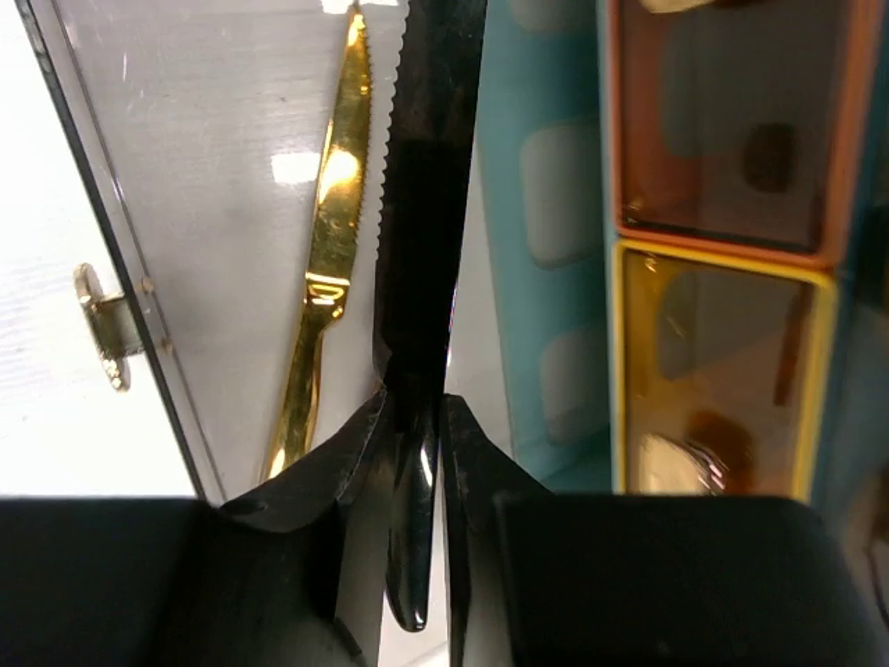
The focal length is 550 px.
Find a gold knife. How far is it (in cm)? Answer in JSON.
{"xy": [331, 263], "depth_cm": 22.3}
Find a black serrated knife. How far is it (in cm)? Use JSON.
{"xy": [422, 207], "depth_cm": 12.6}
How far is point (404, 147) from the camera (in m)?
0.125
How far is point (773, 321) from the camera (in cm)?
15.4
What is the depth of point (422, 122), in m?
0.120
